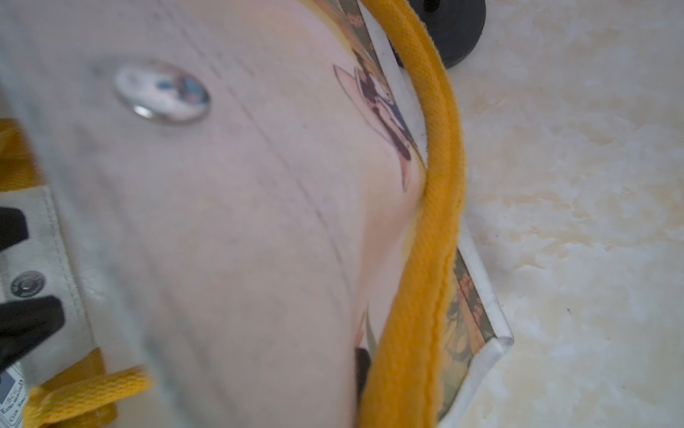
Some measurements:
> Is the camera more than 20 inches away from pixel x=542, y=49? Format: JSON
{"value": false}
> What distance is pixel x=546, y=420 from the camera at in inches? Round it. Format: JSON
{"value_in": 10}
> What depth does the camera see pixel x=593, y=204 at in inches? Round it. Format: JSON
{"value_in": 11}
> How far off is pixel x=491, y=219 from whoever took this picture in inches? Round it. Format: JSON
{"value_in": 11}
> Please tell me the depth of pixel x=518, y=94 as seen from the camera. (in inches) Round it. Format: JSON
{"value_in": 11}
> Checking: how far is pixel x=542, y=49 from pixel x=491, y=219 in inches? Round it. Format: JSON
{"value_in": 7}
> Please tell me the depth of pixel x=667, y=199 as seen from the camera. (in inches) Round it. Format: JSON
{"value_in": 10}
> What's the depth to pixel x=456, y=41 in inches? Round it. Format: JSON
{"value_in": 11}
